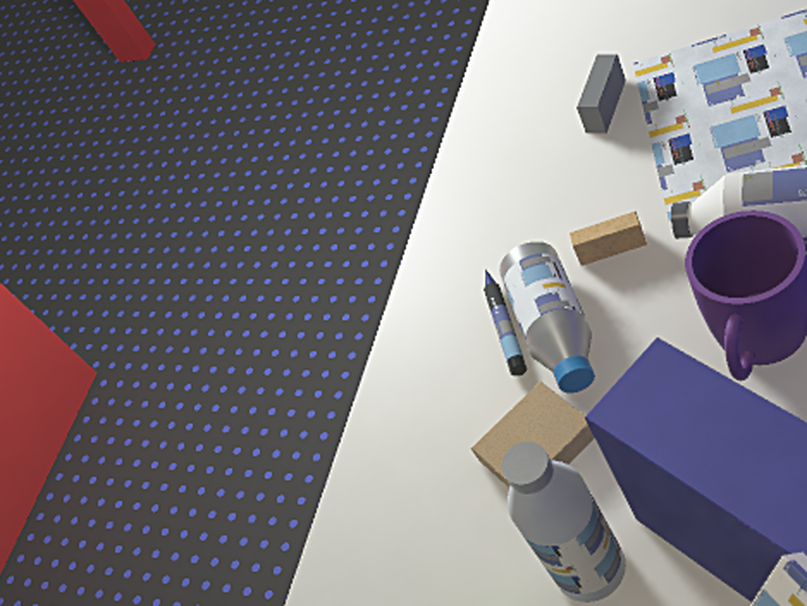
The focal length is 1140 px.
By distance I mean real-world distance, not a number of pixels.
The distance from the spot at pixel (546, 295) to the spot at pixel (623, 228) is 9.9 cm.
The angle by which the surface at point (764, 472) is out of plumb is 90 degrees.
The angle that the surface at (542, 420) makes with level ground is 0 degrees.
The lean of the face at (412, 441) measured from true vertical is 90 degrees.
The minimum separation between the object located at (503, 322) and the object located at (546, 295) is 1.0 cm.
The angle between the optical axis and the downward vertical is 43 degrees.
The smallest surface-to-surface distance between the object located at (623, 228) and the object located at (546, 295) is 1.4 cm.
